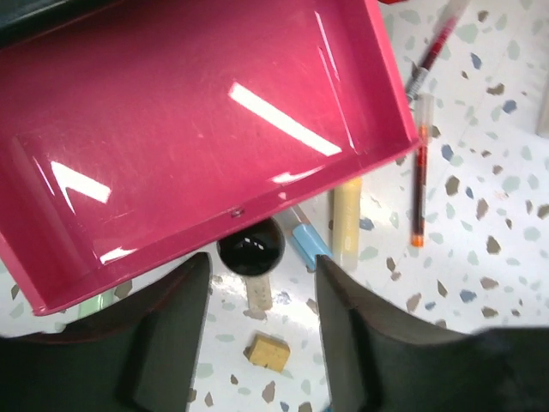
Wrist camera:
On which side, left or right, of the fingers is the pen at [424, 106]?
A: right
B: left
-> A
Determine if the end effector, advanced 0.01m along its pointing direction, would still be short of the small tan block.
A: No
B: Yes
-> B
